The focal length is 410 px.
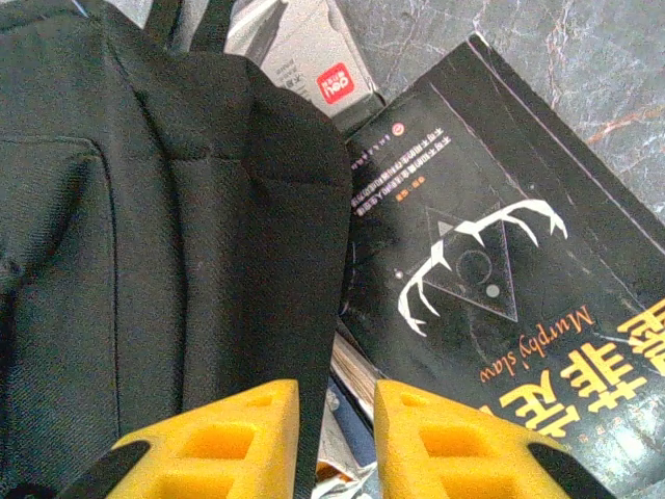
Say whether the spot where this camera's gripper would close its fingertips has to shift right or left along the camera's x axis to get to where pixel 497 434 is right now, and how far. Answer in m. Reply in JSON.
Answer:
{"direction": "right", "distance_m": 0.026}

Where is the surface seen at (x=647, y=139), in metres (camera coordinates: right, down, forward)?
(0.144, -0.049, 0.186)

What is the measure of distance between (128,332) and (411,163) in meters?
0.149

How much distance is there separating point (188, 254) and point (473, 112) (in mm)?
150

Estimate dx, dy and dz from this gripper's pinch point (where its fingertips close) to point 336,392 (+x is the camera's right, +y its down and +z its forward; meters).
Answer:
(-0.001, 0.041, 0.117)

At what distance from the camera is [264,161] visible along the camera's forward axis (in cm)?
15.3

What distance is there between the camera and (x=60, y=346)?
0.496ft

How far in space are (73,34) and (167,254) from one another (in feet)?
0.260

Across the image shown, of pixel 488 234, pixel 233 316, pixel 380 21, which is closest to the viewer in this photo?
pixel 233 316

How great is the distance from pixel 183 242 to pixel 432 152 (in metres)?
0.132

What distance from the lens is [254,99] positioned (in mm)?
144

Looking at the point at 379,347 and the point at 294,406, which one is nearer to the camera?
the point at 294,406

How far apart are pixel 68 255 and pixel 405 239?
14.7 centimetres

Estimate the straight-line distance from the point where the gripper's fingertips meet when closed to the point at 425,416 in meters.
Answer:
0.026

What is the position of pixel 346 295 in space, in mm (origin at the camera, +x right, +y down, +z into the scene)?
(5, 26, 217)

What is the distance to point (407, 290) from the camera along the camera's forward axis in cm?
20.9

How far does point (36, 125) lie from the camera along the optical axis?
0.450 feet

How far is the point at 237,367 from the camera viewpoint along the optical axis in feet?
0.452

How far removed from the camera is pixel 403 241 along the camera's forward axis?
0.688 feet

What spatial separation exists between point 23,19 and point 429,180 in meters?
0.174

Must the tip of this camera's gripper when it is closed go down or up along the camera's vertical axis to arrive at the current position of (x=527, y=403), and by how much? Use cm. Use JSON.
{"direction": "down", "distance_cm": 3.9}

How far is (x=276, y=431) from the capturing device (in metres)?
0.067

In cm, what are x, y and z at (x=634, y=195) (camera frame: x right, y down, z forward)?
(13.1, -2.2, 17.7)

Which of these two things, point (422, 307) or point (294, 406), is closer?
point (294, 406)

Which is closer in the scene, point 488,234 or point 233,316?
point 233,316

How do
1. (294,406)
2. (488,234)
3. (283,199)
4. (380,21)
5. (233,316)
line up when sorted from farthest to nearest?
(380,21)
(488,234)
(283,199)
(233,316)
(294,406)

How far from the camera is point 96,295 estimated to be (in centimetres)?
14.4
